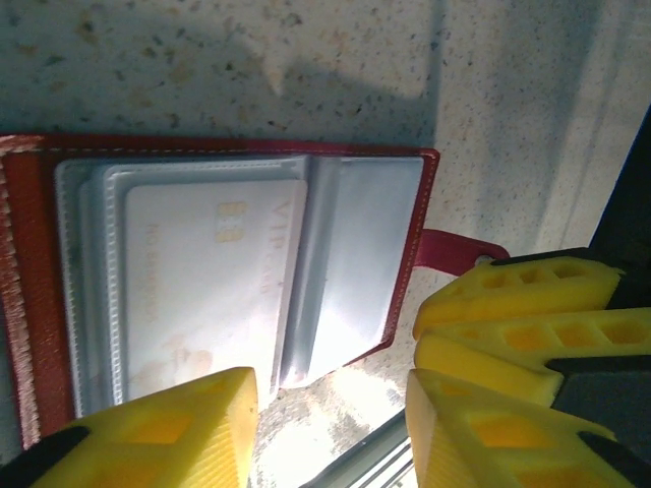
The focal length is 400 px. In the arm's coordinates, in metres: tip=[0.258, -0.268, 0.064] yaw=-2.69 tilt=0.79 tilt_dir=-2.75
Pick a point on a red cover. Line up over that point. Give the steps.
Red cover: at (31, 266)
Spot straight below the gripper: (234, 309)
Gap right in the picture ≈ -0.042 m
Gap up in the picture ≈ 0.031 m
Picture right, in the arm's axes = (cos(yaw), sin(yaw)) = (cos(-2.69), sin(-2.69)) = (-0.900, -0.436)
Picture up, in the arm's axes = (-sin(yaw), cos(yaw)) = (0.436, -0.900)
Move = gap right · picture right + gap up · picture up = -0.042 · (-0.900, -0.436) + 0.031 · (0.436, -0.900) = (0.051, -0.010) m
New position = tip + move = (0.258, -0.268) + (0.051, -0.010) = (0.309, -0.278) m
Distance to move = √(0.051² + (-0.010)²) = 0.052 m
Lined up already (within 0.02 m)? 0.052 ≥ 0.02, so no
